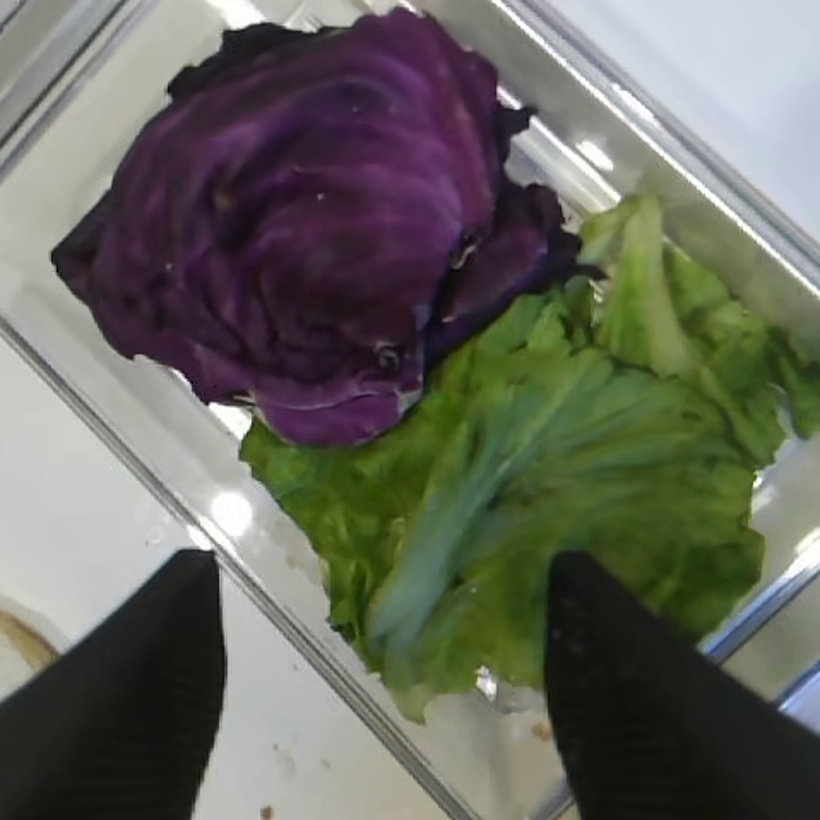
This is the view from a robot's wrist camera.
<question>Determine whether the gripper is lined up with the lettuce to a tolerance of 2 cm. Yes or no?</question>
<answer>no</answer>
<question>Along the hand's own axes, what displacement gets it to the purple cabbage? (in centimetres)</question>
<answer>left: 1.6 cm, up: 3.8 cm, forward: 9.5 cm</answer>
<question>After a 20 cm push forward along its pointing axis, is the end effector still shy of the lettuce? Yes or no?</question>
<answer>no</answer>
